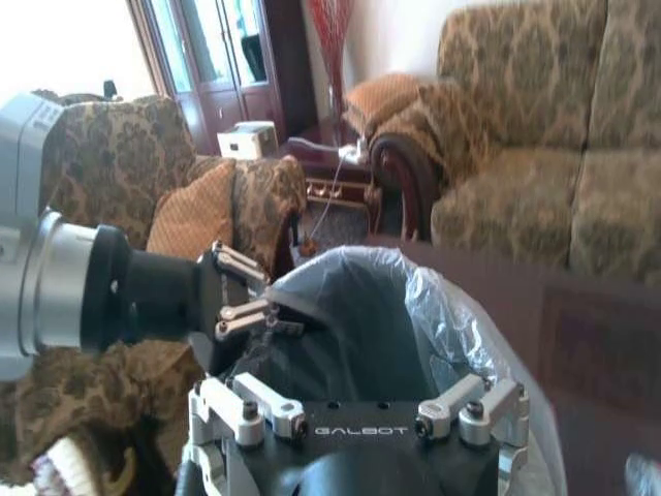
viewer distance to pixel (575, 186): 137.3 cm
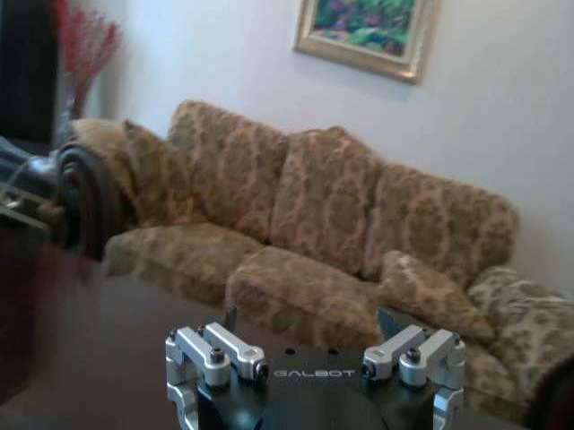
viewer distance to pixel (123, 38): 219.6 cm
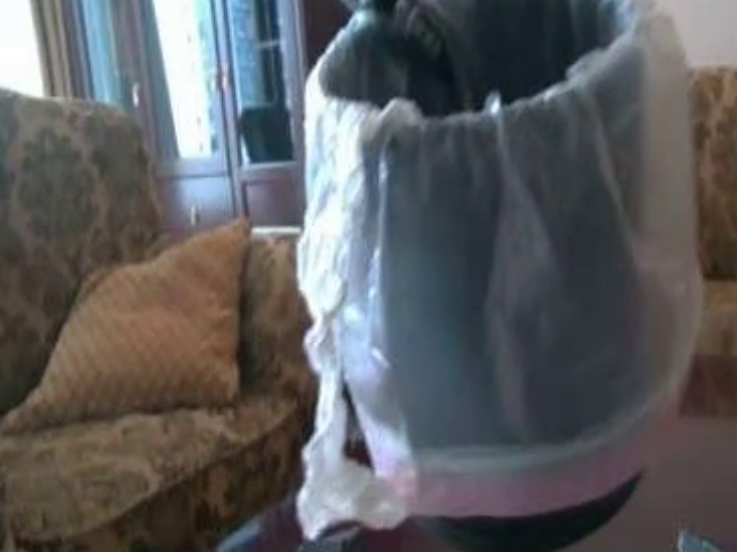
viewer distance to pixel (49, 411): 145.6 cm
